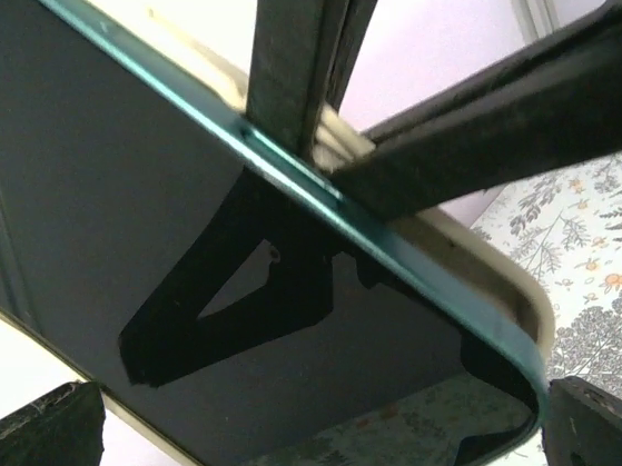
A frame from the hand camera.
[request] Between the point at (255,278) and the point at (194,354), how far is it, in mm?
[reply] About 23 mm
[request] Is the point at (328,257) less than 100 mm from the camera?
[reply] Yes
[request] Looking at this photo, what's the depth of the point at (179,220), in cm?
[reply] About 8 cm
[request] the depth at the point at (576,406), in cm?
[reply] About 8 cm
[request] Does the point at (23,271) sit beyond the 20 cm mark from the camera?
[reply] No
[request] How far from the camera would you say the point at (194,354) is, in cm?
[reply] About 9 cm
